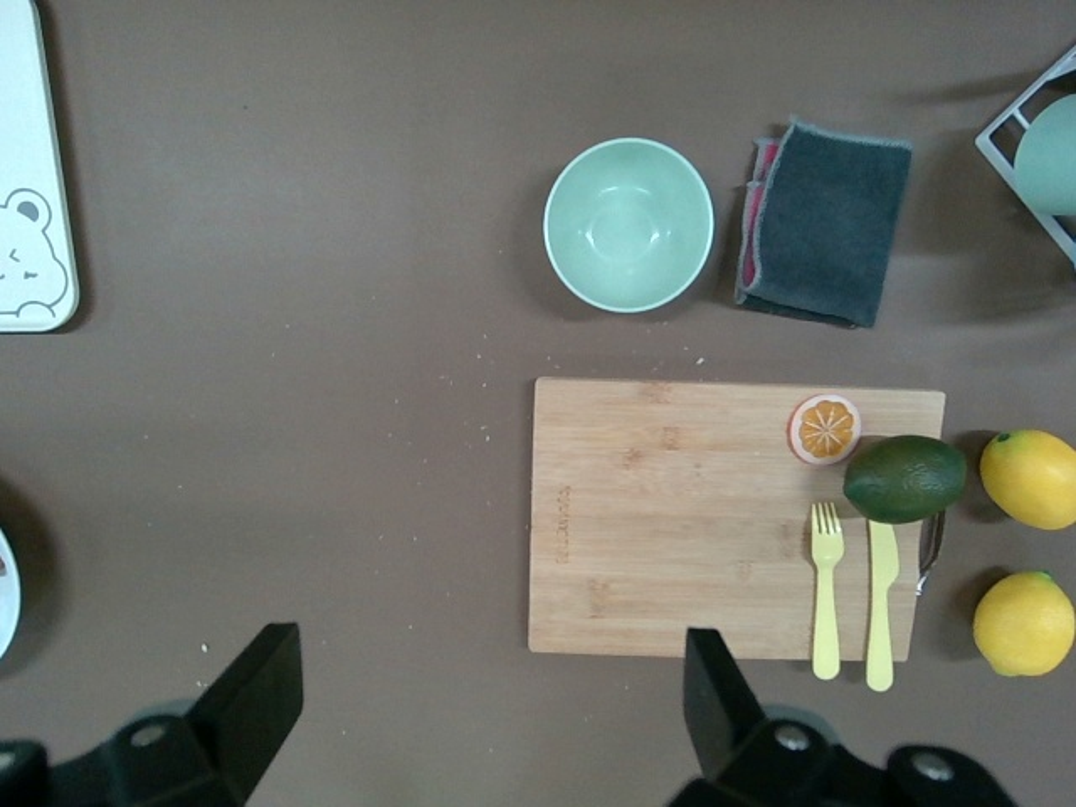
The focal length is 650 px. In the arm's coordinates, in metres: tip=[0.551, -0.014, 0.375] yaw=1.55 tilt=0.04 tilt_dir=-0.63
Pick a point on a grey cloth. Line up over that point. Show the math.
Grey cloth: pixel (819, 234)
Going straight down, the gripper lands at: (535, 411)
Gap right in the image ≈ 0.215 m
Gap up in the image ≈ 0.136 m
Image right, in the arm's axes = (cos(yaw), sin(yaw)) = (cos(1.55), sin(1.55)) = (0.021, 1.000)
Image up, in the arm's axes = (-sin(yaw), cos(yaw)) = (-1.000, 0.021)
Move = gap right × image right + gap up × image up = 0.215 × (0.021, 1.000) + 0.136 × (-1.000, 0.021) = (-0.131, 0.218) m
New position = tip + move = (0.551, -0.014) + (-0.131, 0.218) = (0.420, 0.204) m
Length of the move = √((-0.131)² + 0.218²) = 0.254 m
Lined up already (within 0.02 m)? 0.254 ≥ 0.02, so no
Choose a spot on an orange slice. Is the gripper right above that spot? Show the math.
Orange slice: pixel (824, 427)
Going straight down, the gripper lands at: (535, 411)
Gap right in the image ≈ 0.229 m
Gap up in the image ≈ -0.013 m
Image right, in the arm's axes = (cos(yaw), sin(yaw)) = (cos(1.55), sin(1.55)) = (0.021, 1.000)
Image up, in the arm's axes = (-sin(yaw), cos(yaw)) = (-1.000, 0.021)
Move = gap right × image right + gap up × image up = 0.229 × (0.021, 1.000) + (-0.013) × (-1.000, 0.021) = (0.018, 0.229) m
New position = tip + move = (0.551, -0.014) + (0.018, 0.229) = (0.569, 0.215) m
Length of the move = √(0.018² + 0.229²) = 0.230 m
Lined up (within 0.02 m)? 0.230 ≥ 0.02, so no
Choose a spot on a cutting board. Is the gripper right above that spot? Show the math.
Cutting board: pixel (675, 495)
Going straight down, the gripper lands at: (535, 411)
Gap right in the image ≈ 0.113 m
Gap up in the image ≈ -0.070 m
Image right, in the arm's axes = (cos(yaw), sin(yaw)) = (cos(1.55), sin(1.55)) = (0.021, 1.000)
Image up, in the arm's axes = (-sin(yaw), cos(yaw)) = (-1.000, 0.021)
Move = gap right × image right + gap up × image up = 0.113 × (0.021, 1.000) + (-0.070) × (-1.000, 0.021) = (0.072, 0.112) m
New position = tip + move = (0.551, -0.014) + (0.072, 0.112) = (0.623, 0.098) m
Length of the move = √(0.072² + 0.112²) = 0.133 m
Lined up (within 0.02 m)? 0.133 ≥ 0.02, so no
